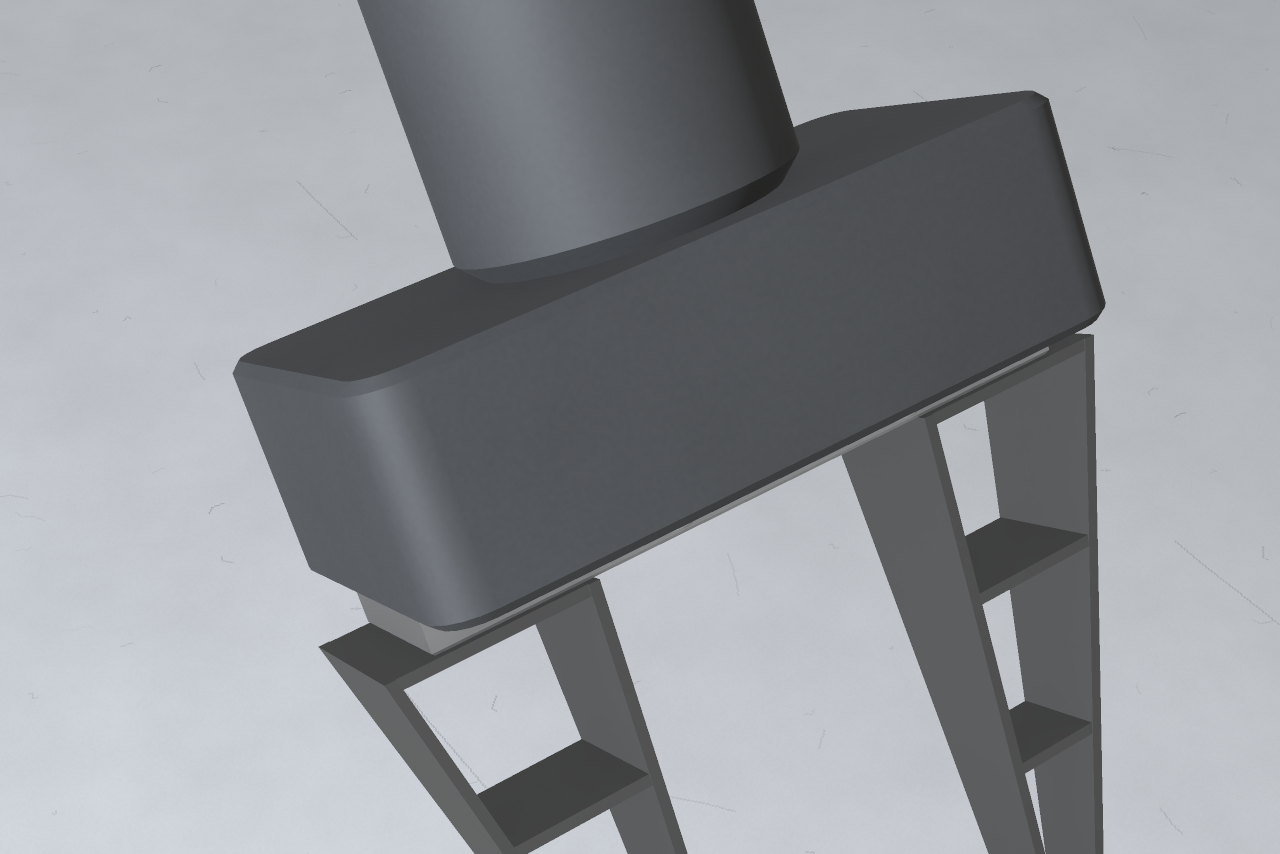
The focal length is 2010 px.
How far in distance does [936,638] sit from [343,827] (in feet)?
1.000

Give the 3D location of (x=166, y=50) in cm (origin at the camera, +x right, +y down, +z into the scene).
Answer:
(-19.1, -15.2, 81.1)

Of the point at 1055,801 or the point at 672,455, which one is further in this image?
the point at 1055,801

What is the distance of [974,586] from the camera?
27.4cm

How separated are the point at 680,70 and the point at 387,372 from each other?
51mm

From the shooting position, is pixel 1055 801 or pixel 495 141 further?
pixel 1055 801

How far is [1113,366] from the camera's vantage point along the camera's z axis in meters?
0.686

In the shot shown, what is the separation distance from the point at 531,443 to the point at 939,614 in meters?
0.084

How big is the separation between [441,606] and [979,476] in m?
0.446

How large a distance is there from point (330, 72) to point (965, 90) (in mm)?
253

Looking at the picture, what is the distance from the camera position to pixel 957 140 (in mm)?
246

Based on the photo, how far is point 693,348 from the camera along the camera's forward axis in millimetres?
232

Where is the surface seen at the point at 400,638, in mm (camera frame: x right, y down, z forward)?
(-30, 26, 250)

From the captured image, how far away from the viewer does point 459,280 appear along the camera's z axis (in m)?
0.263

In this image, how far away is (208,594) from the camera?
2.006 ft

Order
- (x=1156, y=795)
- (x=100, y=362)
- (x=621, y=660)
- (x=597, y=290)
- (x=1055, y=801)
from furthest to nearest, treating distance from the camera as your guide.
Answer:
(x=100, y=362) → (x=1156, y=795) → (x=1055, y=801) → (x=621, y=660) → (x=597, y=290)

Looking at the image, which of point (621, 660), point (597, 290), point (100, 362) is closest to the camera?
point (597, 290)

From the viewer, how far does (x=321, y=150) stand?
0.766 metres

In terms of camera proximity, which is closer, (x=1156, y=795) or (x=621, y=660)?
(x=621, y=660)

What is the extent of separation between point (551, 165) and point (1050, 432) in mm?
92

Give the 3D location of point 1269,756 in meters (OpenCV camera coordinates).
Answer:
(0.180, 0.094, 0.573)

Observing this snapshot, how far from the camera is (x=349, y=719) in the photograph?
0.579m

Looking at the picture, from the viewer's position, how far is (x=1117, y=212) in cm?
74.4
